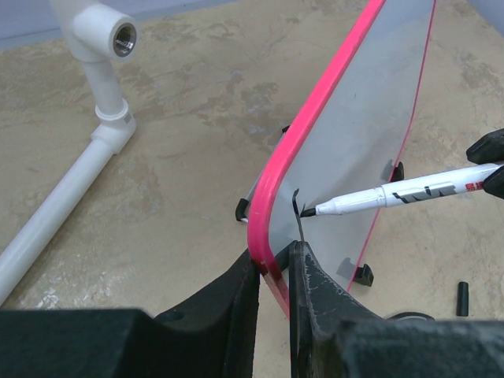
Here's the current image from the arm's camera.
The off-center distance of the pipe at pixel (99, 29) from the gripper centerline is 14.5 centimetres to the left.
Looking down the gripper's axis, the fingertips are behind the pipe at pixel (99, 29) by 18.5 centimetres.
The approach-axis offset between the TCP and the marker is 1.2 centimetres.
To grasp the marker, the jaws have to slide right.
